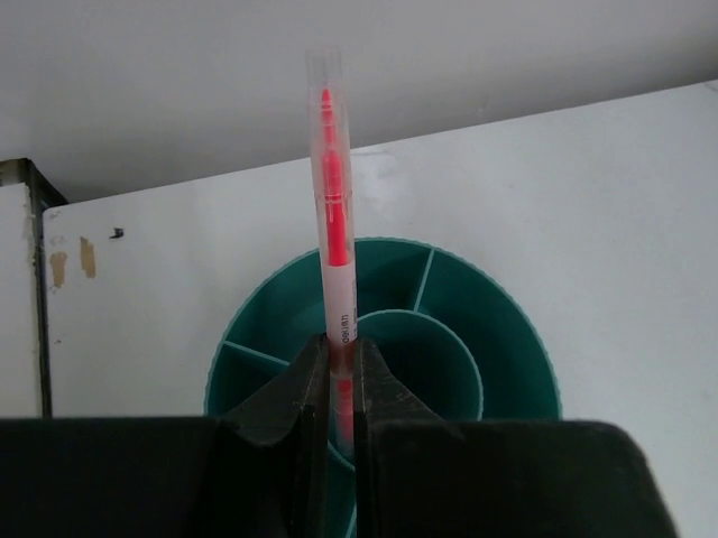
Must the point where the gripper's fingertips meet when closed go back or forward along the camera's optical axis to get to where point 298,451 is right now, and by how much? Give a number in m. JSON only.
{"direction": "back", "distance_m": 0.088}

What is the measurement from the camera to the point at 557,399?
0.587ft

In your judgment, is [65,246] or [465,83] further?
[465,83]

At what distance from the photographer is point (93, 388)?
264 mm

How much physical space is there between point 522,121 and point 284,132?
0.20m

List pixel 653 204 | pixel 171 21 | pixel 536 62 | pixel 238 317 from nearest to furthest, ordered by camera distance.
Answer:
pixel 238 317
pixel 171 21
pixel 653 204
pixel 536 62

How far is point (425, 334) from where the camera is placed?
18.5 centimetres

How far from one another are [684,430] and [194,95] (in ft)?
1.30

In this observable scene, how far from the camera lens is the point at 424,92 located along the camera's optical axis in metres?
0.36

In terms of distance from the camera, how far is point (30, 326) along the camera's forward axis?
271 millimetres

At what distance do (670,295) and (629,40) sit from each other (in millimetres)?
234

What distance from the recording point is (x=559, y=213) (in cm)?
33.2

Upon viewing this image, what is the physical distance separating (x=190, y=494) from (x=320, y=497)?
0.07 m

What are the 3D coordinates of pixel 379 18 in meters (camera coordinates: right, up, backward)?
(0.012, 0.171, -0.289)

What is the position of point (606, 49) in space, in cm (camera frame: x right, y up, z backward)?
(21.8, 20.1, -38.7)

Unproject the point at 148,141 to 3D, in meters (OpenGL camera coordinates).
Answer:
(-0.160, 0.100, -0.326)

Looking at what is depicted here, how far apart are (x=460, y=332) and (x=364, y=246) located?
0.06m

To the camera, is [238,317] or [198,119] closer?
[238,317]

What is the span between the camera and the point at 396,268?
0.729ft

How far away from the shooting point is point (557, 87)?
39.9 centimetres

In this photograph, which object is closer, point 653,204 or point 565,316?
point 565,316

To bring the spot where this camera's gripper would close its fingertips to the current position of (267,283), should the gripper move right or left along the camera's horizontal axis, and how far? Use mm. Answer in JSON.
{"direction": "left", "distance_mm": 36}

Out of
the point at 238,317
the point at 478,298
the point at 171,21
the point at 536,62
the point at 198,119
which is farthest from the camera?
the point at 536,62

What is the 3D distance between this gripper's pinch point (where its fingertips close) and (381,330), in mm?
42

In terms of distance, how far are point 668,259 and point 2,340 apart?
45.7cm

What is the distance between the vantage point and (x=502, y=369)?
203 millimetres

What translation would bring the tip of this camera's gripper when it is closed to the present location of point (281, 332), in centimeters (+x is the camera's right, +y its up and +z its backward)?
(-3.5, -1.3, -7.4)
